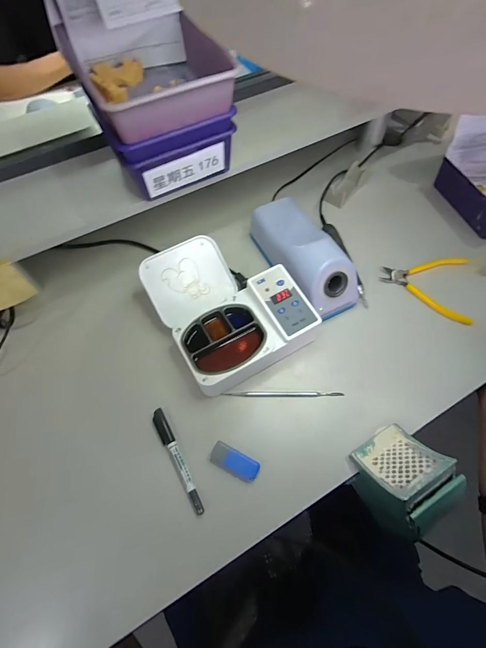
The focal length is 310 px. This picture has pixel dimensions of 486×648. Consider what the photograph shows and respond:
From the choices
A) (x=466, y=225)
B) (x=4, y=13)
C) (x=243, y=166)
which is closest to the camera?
(x=243, y=166)

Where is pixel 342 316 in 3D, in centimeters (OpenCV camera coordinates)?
(15.8, -1.2, 49.9)

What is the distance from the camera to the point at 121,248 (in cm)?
60.8

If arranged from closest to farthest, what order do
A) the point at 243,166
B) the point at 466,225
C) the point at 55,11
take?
the point at 55,11 → the point at 243,166 → the point at 466,225

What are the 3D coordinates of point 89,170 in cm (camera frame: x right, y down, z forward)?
(-23.1, -23.1, 47.2)

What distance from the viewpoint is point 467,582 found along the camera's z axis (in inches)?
16.35

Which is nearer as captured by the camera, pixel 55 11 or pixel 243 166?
pixel 55 11

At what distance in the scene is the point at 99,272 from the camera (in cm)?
59.3

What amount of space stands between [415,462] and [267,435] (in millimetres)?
185

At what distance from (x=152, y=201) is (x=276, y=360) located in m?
0.288

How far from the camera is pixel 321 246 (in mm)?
460

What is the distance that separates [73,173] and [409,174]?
0.621 m

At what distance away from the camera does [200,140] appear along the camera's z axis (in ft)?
1.308

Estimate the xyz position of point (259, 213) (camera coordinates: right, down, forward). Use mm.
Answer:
(27, -184, 524)

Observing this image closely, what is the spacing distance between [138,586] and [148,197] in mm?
512

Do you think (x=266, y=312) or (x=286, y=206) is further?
(x=286, y=206)

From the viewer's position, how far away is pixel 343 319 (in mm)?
499

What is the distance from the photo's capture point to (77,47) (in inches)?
15.24

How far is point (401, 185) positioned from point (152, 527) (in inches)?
29.81

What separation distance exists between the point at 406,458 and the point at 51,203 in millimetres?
583

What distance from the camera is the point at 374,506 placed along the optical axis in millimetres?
443

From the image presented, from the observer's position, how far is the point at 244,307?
0.450 meters

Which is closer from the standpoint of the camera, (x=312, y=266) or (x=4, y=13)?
(x=312, y=266)
